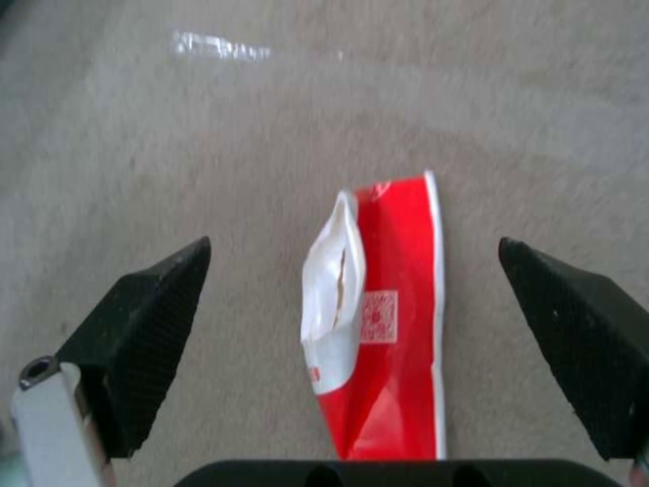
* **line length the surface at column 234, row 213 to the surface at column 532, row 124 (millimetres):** 220
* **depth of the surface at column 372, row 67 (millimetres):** 274
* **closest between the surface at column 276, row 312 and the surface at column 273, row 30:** surface at column 276, row 312
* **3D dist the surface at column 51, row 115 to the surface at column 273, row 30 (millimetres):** 286
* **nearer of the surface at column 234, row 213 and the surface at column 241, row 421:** surface at column 241, row 421
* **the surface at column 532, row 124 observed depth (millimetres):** 220
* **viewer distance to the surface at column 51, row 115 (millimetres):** 390
